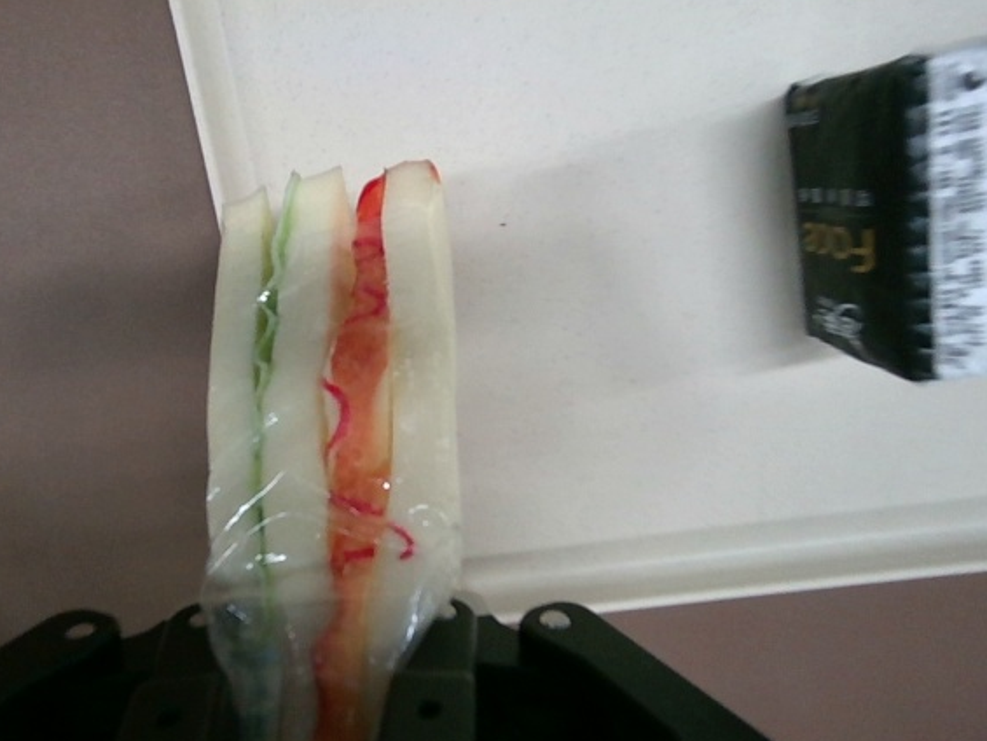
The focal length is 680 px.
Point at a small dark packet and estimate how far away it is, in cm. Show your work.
Position in the image: (888, 138)
Edge pixels: (886, 65), (886, 367)
Apparent span = 367 − 65 = 302 px
Real span ≈ 7.0 cm
Depth = focal length × real span ÷ apparent span = 680 × 7.0 ÷ 302 = 15.8 cm
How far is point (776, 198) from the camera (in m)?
0.199
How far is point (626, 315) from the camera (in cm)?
21.0
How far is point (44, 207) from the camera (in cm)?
21.3
